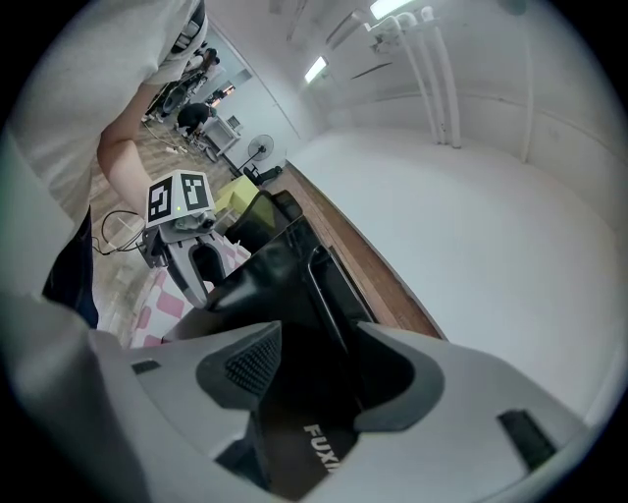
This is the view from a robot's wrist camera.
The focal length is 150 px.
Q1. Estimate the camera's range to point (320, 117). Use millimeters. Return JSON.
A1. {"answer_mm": 3520}

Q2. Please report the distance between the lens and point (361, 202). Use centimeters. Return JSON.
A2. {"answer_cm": 122}

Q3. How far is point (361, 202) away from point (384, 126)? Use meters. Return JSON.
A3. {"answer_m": 2.11}

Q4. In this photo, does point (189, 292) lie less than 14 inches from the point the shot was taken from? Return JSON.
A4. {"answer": true}

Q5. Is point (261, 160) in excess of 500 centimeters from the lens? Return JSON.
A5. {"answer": false}

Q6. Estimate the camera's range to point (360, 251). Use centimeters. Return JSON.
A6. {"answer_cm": 108}

